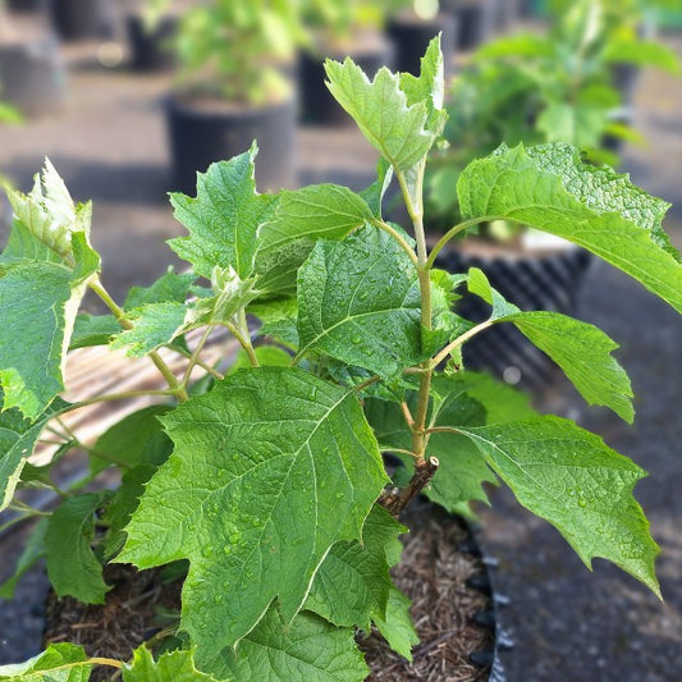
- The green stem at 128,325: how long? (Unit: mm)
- 87 mm
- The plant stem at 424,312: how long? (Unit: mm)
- 178 mm
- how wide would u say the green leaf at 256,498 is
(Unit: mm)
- 153 mm
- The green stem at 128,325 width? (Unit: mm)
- 5 mm
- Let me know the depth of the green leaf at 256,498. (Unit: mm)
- 693 mm
